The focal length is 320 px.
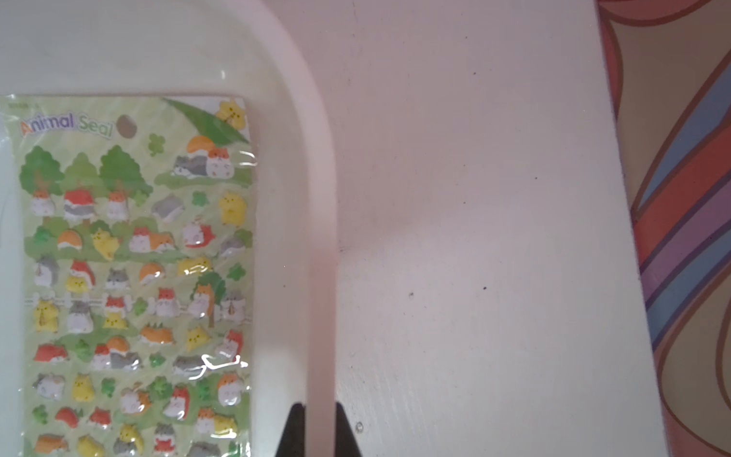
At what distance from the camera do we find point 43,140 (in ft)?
0.348

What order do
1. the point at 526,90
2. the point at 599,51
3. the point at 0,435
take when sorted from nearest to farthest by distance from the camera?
the point at 0,435 → the point at 526,90 → the point at 599,51

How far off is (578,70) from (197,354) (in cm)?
27.0

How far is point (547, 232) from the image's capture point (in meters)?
0.222

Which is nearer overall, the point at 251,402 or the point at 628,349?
the point at 251,402

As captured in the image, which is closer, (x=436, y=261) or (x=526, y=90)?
(x=436, y=261)

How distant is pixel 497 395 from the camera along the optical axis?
0.683 ft

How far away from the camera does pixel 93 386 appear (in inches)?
4.66

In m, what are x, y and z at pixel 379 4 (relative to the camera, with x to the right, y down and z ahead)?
(0.006, -0.111, 0.179)

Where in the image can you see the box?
(307, 199)

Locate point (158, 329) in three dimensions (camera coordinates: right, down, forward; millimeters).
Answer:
(-86, 39, 122)

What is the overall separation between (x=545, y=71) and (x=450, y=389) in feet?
0.620

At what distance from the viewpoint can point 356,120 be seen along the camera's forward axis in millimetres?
174

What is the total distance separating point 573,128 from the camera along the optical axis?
0.230 m

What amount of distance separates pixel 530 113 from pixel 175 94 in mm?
199

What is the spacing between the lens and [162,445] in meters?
0.125

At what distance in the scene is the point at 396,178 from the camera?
0.183 meters

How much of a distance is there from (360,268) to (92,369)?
129 millimetres

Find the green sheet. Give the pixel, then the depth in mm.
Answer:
[137,299], 120 mm
